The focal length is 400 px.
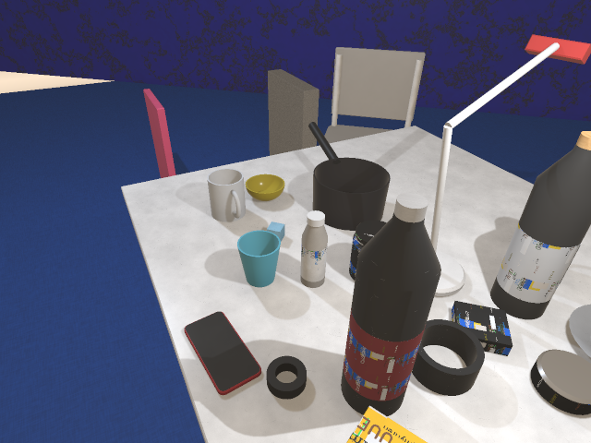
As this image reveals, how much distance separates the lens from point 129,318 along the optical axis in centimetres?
161.9

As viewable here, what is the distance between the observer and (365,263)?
0.420 meters

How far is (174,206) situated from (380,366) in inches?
25.45

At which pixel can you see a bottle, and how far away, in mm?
(547, 234), 585 mm

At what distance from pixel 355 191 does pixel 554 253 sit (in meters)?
0.485

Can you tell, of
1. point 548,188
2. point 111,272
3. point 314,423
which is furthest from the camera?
point 111,272

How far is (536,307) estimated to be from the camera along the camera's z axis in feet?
2.158

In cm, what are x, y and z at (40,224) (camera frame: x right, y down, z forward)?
(-136.6, 1.7, 214.3)

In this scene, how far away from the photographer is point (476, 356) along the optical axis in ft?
1.819

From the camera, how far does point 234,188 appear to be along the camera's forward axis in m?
0.854

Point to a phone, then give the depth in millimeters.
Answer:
(222,353), 600 millimeters

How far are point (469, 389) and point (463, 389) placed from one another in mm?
19

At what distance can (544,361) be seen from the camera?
22.26 inches

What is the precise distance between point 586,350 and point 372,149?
77.3 centimetres

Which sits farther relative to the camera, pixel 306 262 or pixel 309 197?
pixel 309 197

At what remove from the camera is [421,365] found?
0.558 meters

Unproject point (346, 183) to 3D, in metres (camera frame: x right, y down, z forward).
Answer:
(0.127, -0.095, 0.994)

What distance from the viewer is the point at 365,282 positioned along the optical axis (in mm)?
422

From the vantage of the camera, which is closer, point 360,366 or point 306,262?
point 360,366

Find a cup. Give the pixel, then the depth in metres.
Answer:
(259,265), 0.686 metres
